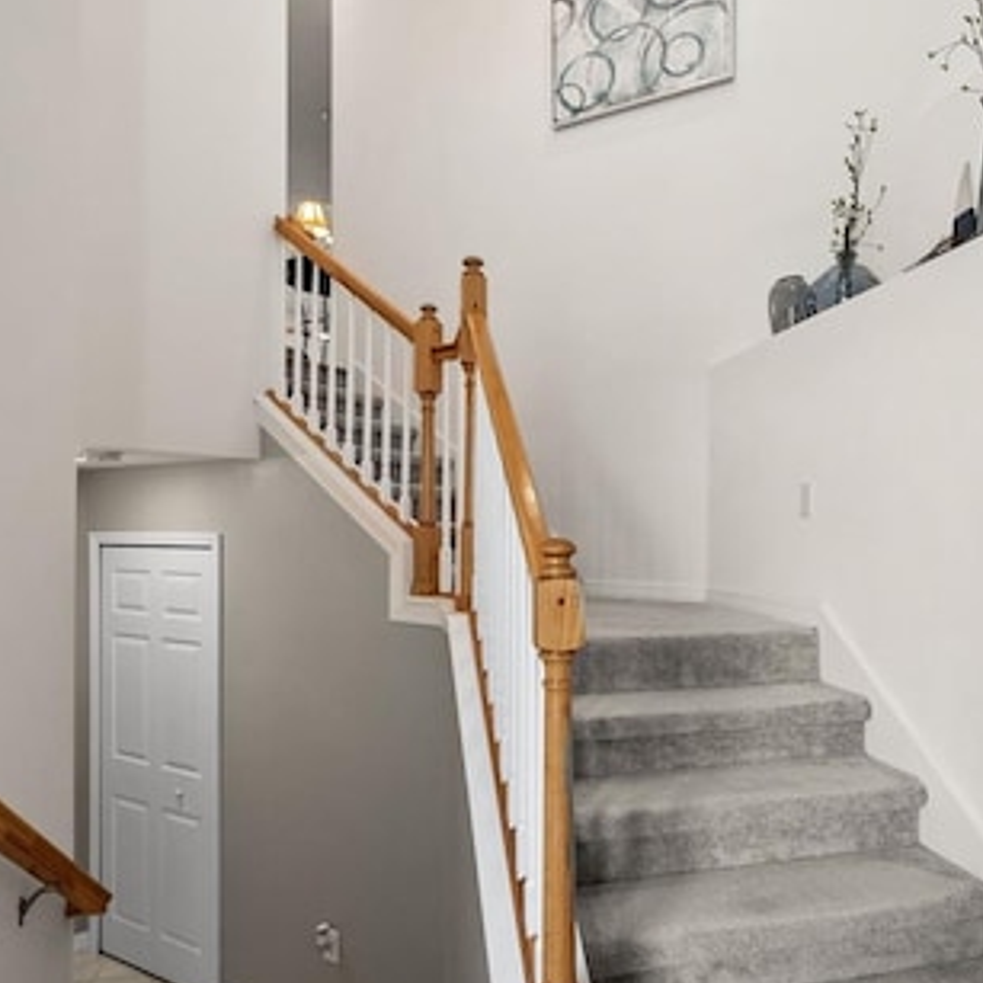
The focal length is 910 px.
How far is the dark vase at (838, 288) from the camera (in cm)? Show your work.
Endpoints: (811, 302), (876, 273)
Physical size ≈ 23.7 cm
Apparent size = √((876 − 811)² + (302 − 273)²) = 71 px
Depth = focal length × physical size / apparent size = 910 × 23.7 / 71 = 303.8 cm
